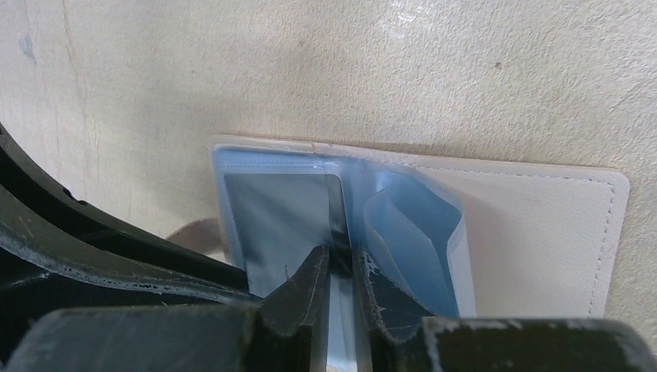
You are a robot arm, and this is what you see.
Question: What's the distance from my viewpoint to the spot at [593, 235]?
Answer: 10.6 cm

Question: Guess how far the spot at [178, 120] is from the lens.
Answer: 18.8 cm

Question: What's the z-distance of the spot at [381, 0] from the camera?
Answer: 11.7 cm

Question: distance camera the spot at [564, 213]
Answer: 10.8 cm

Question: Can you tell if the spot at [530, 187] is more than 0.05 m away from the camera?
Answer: yes

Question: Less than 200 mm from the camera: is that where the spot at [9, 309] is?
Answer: yes

